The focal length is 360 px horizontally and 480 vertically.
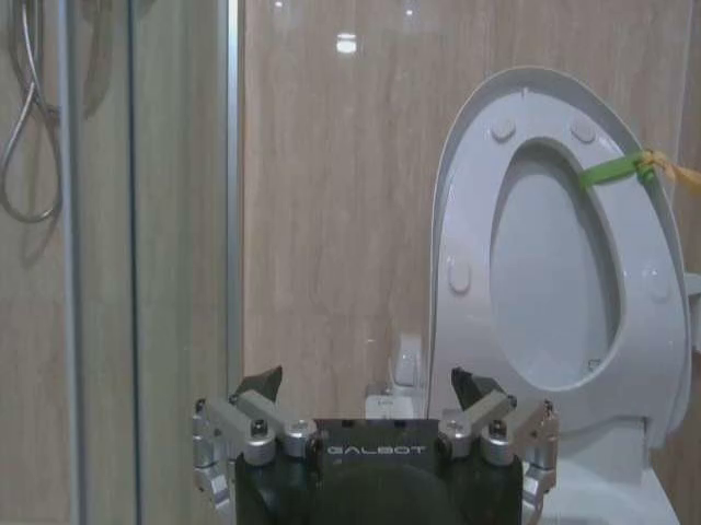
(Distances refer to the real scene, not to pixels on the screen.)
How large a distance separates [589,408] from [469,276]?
0.25 metres

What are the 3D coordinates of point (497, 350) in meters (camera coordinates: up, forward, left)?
(-0.093, 0.531, -0.219)

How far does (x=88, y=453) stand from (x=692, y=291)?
1.13 m

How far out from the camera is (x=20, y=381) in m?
0.91

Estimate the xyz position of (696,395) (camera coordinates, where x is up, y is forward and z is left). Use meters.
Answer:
(-0.219, 0.803, -0.789)

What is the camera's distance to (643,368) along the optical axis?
52.6 cm

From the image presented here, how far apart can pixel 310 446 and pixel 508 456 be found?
0.07 meters

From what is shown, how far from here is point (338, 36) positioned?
857 mm

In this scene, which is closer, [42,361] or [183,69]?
[183,69]

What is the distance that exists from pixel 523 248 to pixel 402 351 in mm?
283

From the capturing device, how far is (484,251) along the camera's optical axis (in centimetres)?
54.1

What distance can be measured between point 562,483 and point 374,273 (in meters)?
0.50

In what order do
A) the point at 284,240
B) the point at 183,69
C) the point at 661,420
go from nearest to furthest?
the point at 661,420 < the point at 183,69 < the point at 284,240

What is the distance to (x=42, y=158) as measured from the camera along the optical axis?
888 mm

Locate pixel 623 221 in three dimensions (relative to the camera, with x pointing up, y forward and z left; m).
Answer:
(0.054, 0.544, -0.422)

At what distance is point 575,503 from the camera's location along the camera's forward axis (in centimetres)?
54.3

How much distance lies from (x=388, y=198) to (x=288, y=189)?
247 millimetres

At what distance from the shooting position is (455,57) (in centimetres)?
85.2

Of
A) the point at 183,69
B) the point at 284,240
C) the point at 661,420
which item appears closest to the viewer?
the point at 661,420

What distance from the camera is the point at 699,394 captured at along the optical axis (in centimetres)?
79.8

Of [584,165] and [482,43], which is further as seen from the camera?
[482,43]

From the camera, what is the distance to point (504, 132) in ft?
1.88
